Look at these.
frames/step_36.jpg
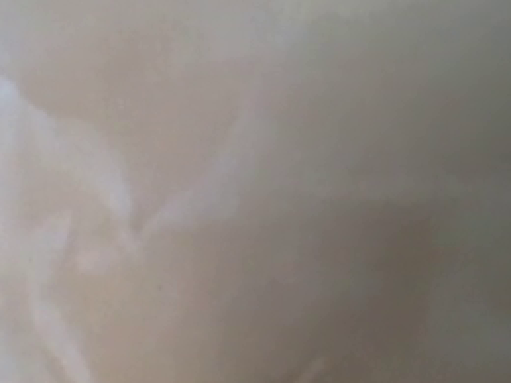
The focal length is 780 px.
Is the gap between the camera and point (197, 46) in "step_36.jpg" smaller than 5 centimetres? No
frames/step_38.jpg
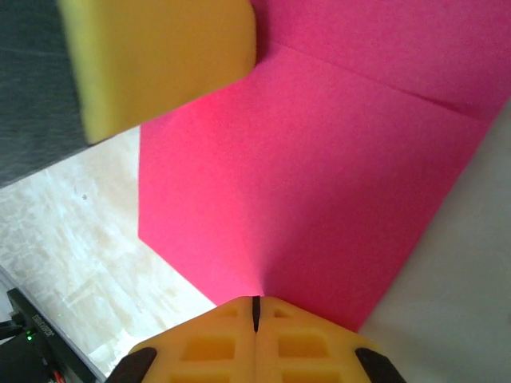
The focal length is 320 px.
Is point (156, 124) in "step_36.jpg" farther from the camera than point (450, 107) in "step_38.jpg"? Yes
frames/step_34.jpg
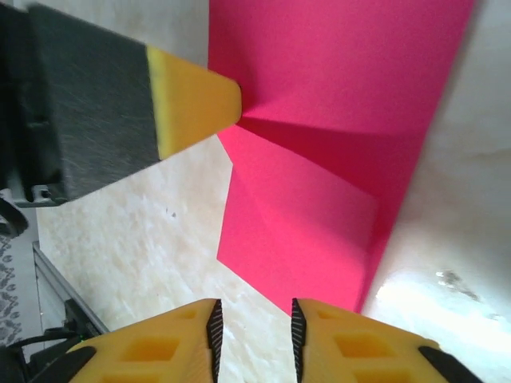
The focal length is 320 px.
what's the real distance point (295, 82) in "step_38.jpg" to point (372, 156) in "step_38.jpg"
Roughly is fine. Roughly 2 centimetres
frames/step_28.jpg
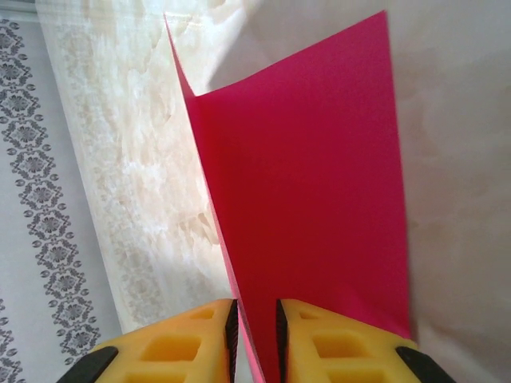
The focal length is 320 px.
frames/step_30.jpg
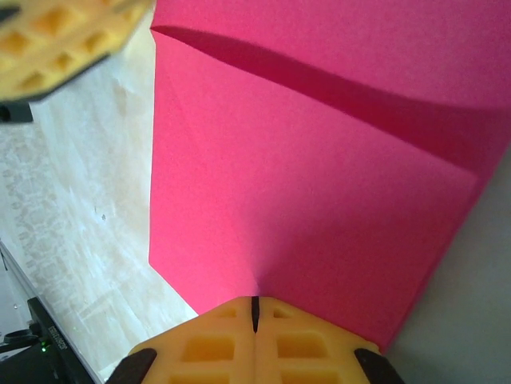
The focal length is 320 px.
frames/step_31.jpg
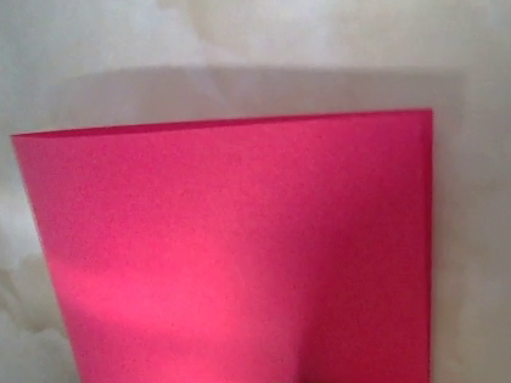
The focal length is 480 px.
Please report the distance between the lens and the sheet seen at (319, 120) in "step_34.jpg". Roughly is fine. Roughly 14 centimetres
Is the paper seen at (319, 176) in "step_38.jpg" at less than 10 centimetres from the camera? Yes
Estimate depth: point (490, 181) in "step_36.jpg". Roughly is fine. Roughly 6 centimetres
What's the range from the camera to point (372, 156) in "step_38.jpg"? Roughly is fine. Roughly 7 centimetres
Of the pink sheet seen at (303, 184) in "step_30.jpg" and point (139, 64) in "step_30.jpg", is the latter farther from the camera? Yes
